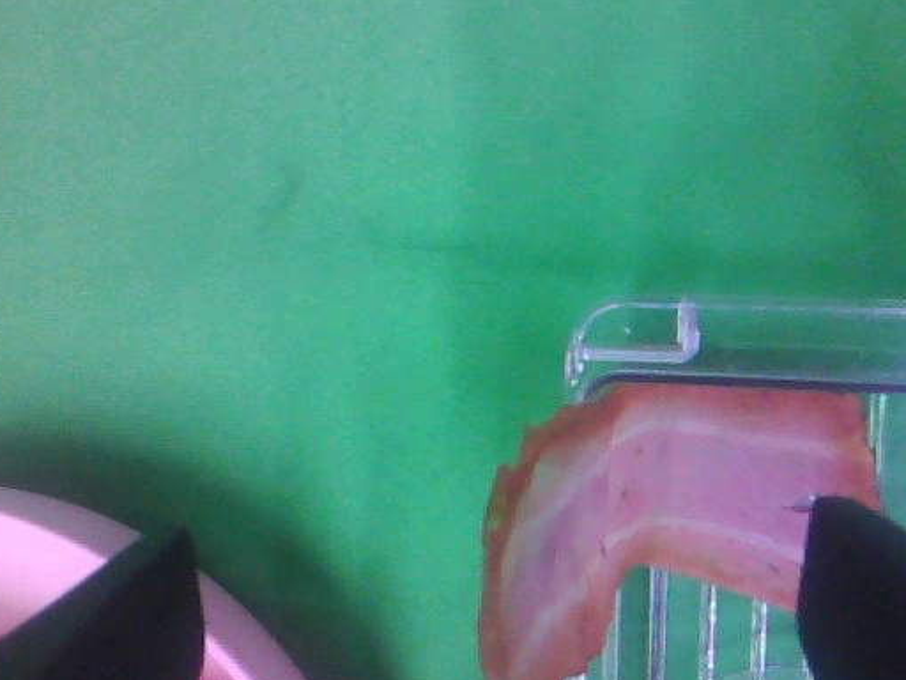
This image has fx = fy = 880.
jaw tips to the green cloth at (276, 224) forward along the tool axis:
4 inches
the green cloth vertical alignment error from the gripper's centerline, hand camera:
up: 1 inch
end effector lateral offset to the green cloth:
left: 2 inches
